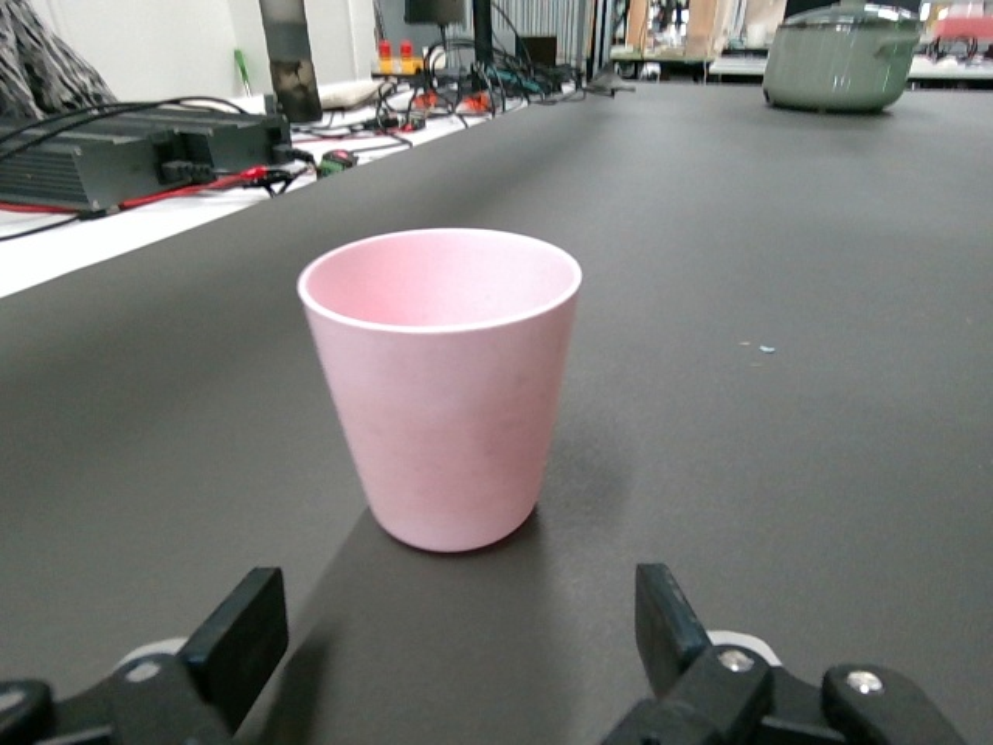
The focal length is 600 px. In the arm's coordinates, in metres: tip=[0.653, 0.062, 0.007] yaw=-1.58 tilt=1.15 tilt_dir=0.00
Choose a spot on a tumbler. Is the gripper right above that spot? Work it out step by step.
Tumbler: pixel (441, 399)
Spot straight below the gripper: (464, 615)
Error right in the image ≈ -0.002 m
Error up in the image ≈ 0.012 m
Image right, in the arm's axes = (cos(yaw), sin(yaw)) = (cos(-1.58), sin(-1.58)) = (-0.009, -1.000)
Image up, in the arm's axes = (-sin(yaw), cos(yaw)) = (1.000, -0.009)
Move = error right · image right + error up · image up = -0.002 · (-0.009, -1.000) + 0.012 · (1.000, -0.009) = (0.012, 0.002) m
Goal = tip + move = (0.653, 0.062) + (0.012, 0.002) = (0.665, 0.064) m
Distance to move = √(0.012² + 0.002²) = 0.012 m
Lined up (within 0.02 m)? 0.012 < 0.02, so yes
